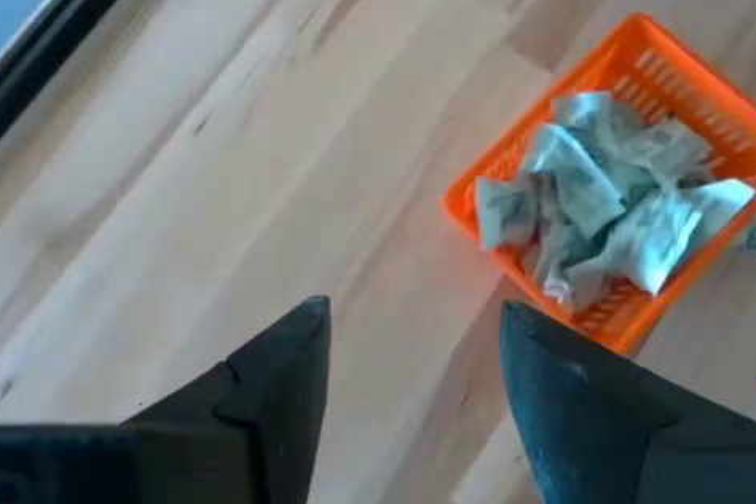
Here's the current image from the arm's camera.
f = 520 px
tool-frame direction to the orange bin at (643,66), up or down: Up.
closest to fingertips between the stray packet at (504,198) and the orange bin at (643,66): The stray packet.
